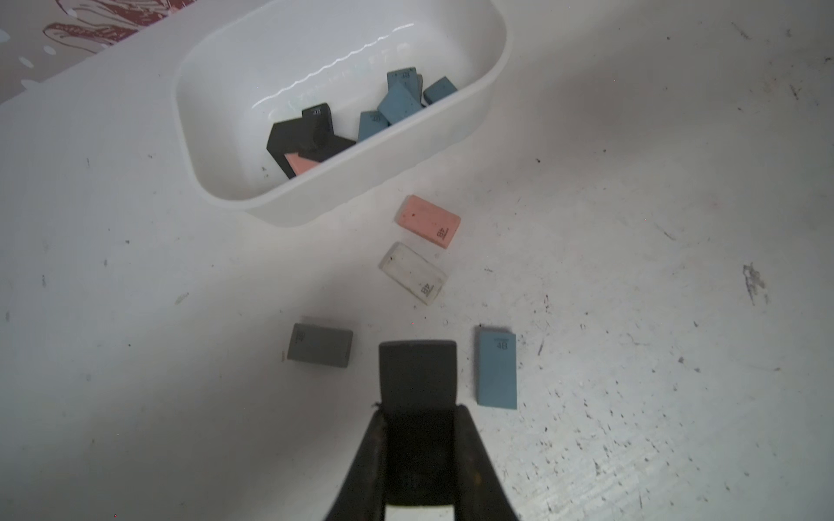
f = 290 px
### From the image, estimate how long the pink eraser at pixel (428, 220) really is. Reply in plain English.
Approximately 0.048 m.

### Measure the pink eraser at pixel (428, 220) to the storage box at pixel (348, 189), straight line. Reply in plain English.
Around 0.066 m.

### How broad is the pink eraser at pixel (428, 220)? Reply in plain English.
Close to 0.026 m.

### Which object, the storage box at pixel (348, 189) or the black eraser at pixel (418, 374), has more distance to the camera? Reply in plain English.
Farther: the storage box

